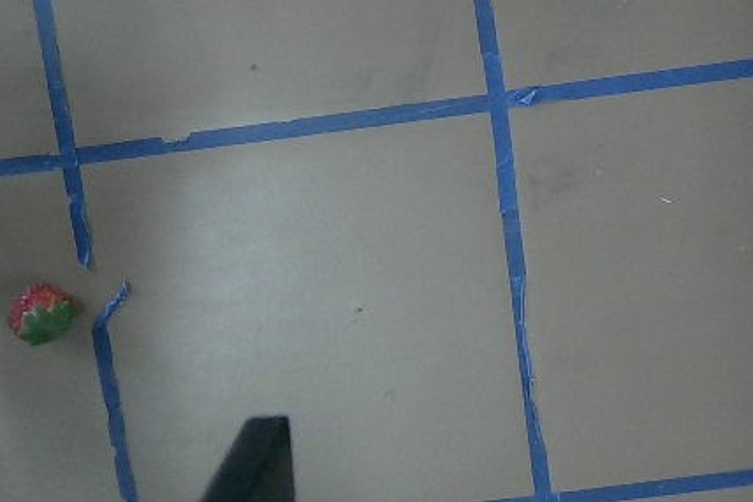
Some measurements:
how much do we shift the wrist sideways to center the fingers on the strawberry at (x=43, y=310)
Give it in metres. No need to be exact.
The arm's lateral step to align the jaws with the strawberry at (x=43, y=310) is 0.25 m to the left.
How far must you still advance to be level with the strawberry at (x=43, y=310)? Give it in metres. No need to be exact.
Counting only the direction the gripper points, the strawberry at (x=43, y=310) is ahead of the jaw tips by 0.27 m.
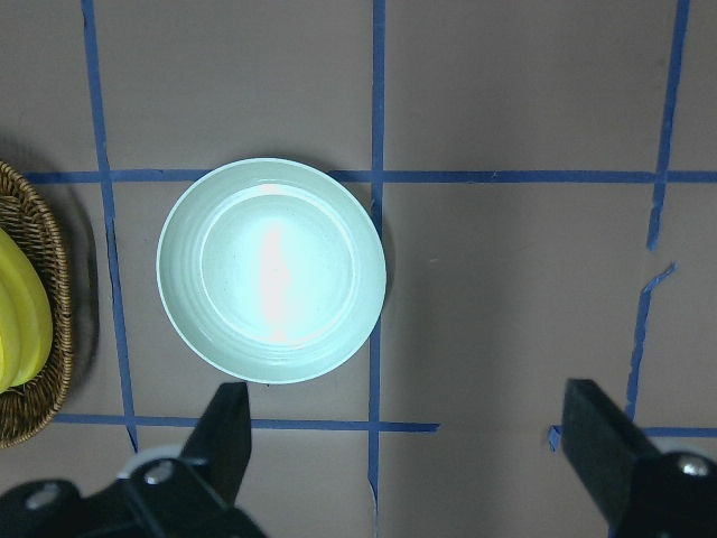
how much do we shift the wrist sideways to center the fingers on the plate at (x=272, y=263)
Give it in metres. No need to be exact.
The arm's lateral step to align the jaws with the plate at (x=272, y=263) is 0.10 m to the left.
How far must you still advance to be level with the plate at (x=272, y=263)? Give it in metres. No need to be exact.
Counting only the direction the gripper points, the plate at (x=272, y=263) is ahead of the jaw tips by 0.30 m.
